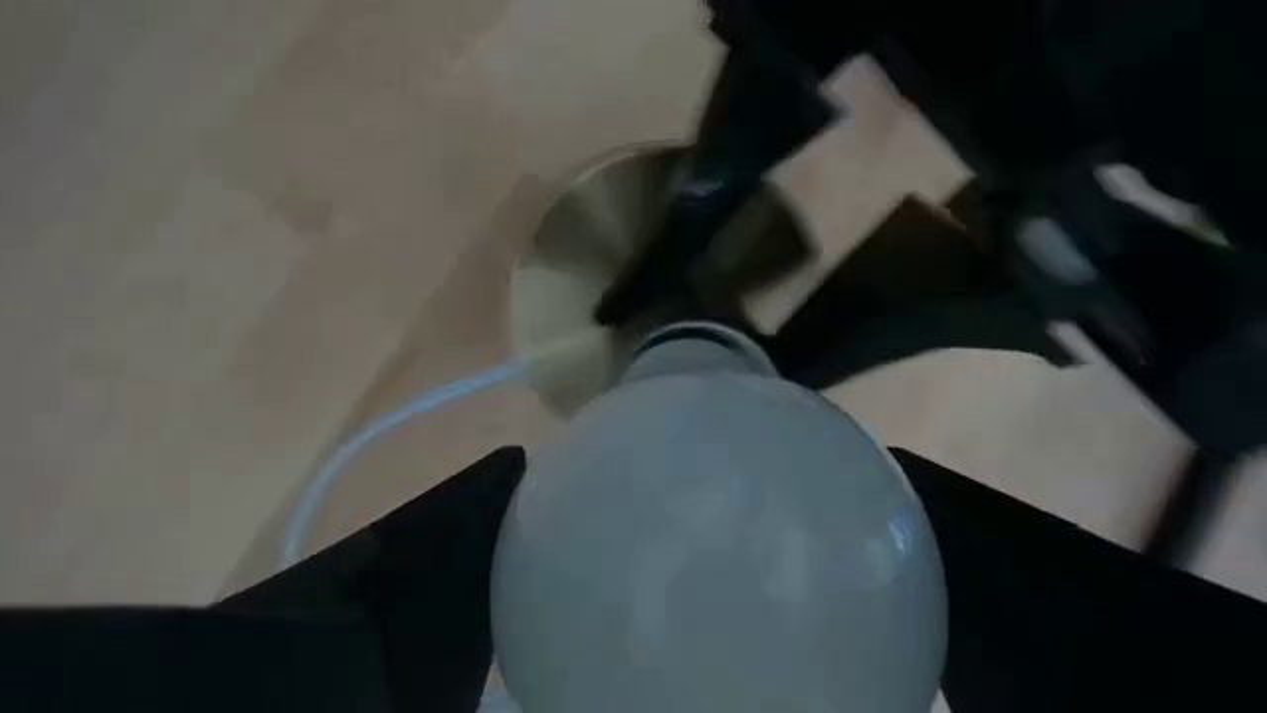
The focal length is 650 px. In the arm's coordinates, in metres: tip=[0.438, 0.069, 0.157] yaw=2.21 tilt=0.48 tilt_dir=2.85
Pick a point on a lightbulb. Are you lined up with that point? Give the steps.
Lightbulb: pixel (717, 535)
Going straight down, the gripper lands at: (699, 469)
Gap right in the picture ~ -0.015 m (as if seen from straight overhead; perspective puts the point's pixel right of the landing spot)
Gap up in the picture ~ 0.002 m
Picture right, in the arm's axes = (cos(yaw), sin(yaw)) = (cos(2.21), sin(2.21)) = (-0.597, 0.803)
Picture up, in the arm's axes = (-sin(yaw), cos(yaw)) = (-0.803, -0.597)
Move = gap right * picture right + gap up * picture up = -0.015 * (-0.597, 0.803) + 0.002 * (-0.803, -0.597) = (0.007, -0.013) m
Target = tip + move = (0.438, 0.069) + (0.007, -0.013) = (0.445, 0.056) m
Distance to move = sqrt(0.007**2 + (-0.013)**2) = 0.015 m
Lined up (within 0.02 m)? 0.015 < 0.02, so yes
